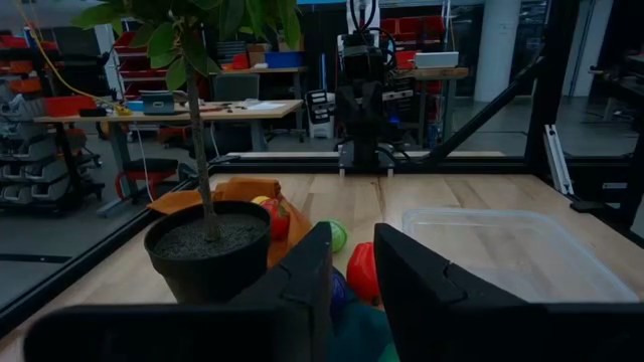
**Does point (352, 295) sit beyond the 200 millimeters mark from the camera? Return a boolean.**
true

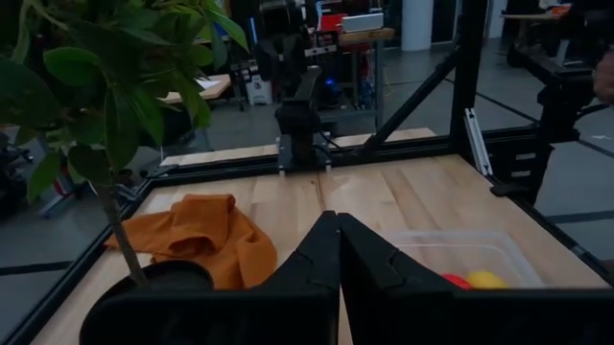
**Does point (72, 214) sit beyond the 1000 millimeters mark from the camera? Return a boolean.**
true

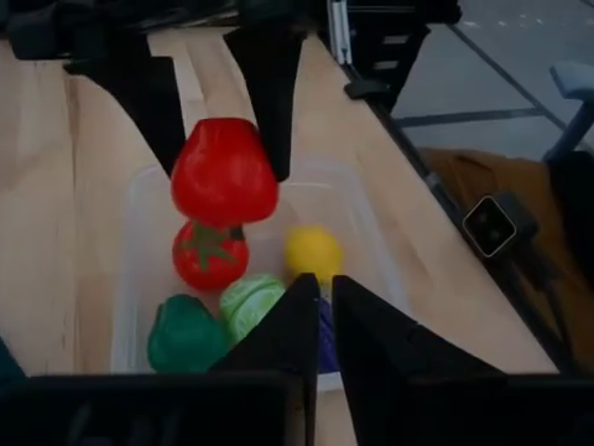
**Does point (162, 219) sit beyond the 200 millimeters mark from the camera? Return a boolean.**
true

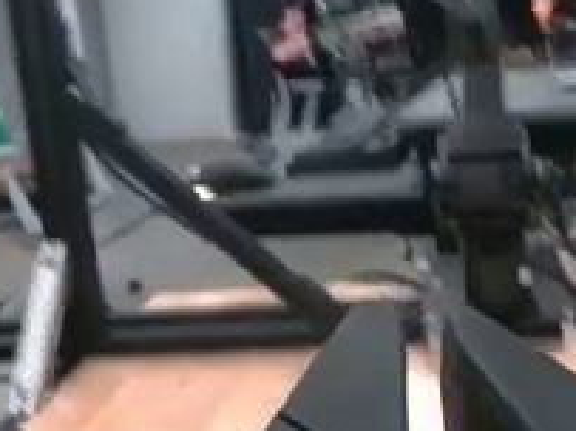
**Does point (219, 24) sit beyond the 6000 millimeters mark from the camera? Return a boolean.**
false

